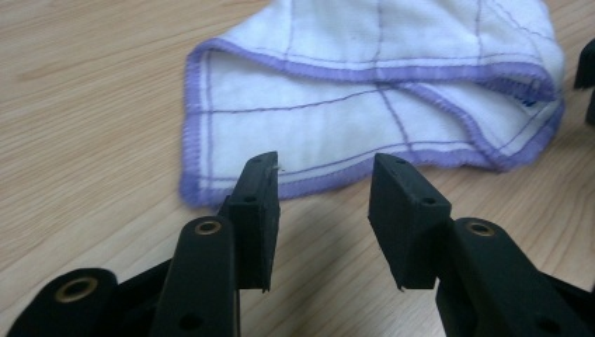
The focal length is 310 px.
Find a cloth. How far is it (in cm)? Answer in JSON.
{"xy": [365, 106], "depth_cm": 14.2}
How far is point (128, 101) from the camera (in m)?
0.15
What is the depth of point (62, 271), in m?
0.11
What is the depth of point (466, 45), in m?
0.14
